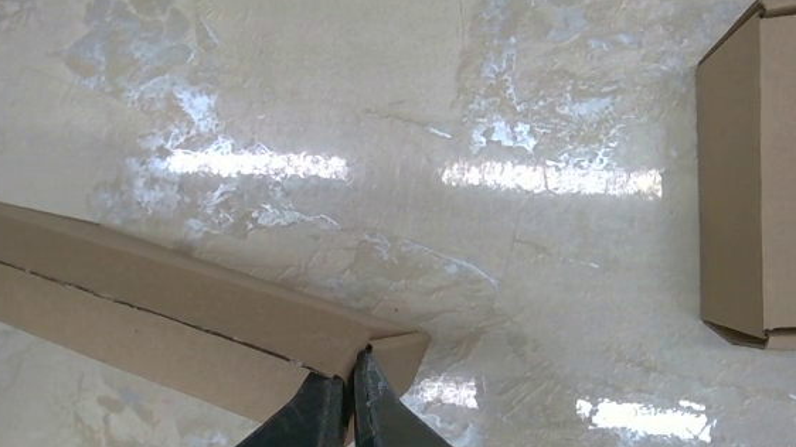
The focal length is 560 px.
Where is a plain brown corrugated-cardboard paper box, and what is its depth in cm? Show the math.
Pixel: (747, 75)
Opposite edges: (746, 13), (746, 344)
Apparent size = 344 - 13 = 331 px
Real size: about 11.4 cm
Depth = focal length * real size / apparent size = 560 * 11.4 / 331 = 19.3 cm
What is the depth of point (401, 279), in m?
0.275
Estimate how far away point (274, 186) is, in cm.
28.9
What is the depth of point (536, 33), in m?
0.250
